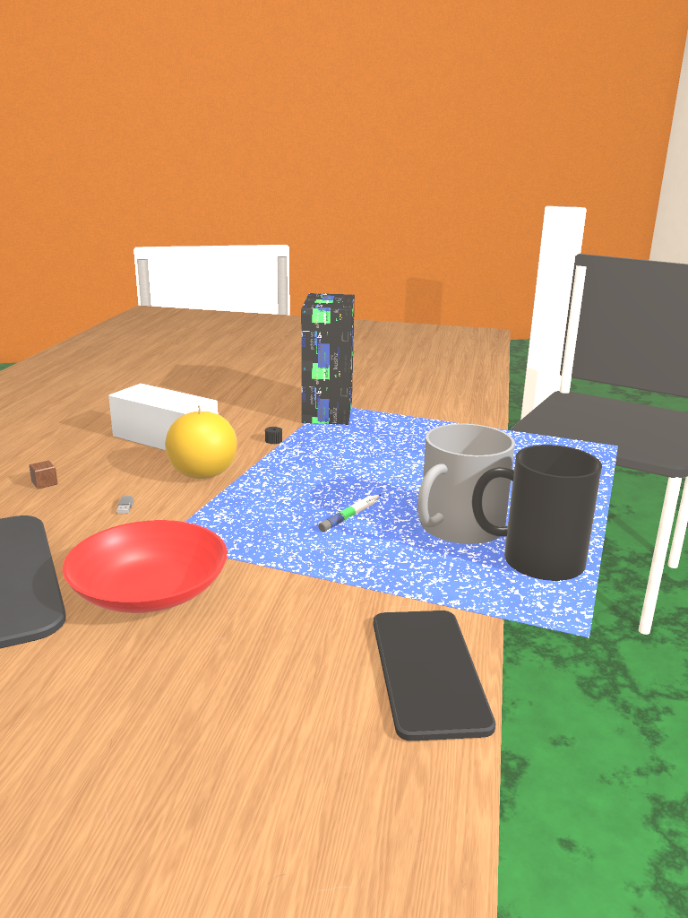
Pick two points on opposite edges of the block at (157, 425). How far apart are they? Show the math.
True size: about 8.0 cm
Edges: (153, 446), (166, 389)
Size in the image = sqrt((166 - 153)^2 + (446 - 389)^2) = 58 px
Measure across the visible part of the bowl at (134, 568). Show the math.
True size: about 13.9 cm
Edges: (65, 578), (227, 555)
Size in the image = sqrt((227 - 65)^2 + (578 - 555)^2) = 164 px
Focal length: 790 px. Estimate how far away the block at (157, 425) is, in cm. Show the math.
Distance = focal length * true size / size in the image = 790 * 8.0 / 58 = 109.0 cm
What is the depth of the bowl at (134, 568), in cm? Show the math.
Distance = focal length * true size / size in the image = 790 * 13.9 / 164 = 67.0 cm
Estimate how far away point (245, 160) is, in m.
3.926
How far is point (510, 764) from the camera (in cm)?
157.0
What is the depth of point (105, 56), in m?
3.611
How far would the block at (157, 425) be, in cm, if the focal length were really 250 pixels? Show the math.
Distance = focal length * true size / size in the image = 250 * 8.0 / 58 = 34.5 cm
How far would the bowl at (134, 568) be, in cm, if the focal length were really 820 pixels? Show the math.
Distance = focal length * true size / size in the image = 820 * 13.9 / 164 = 69.5 cm
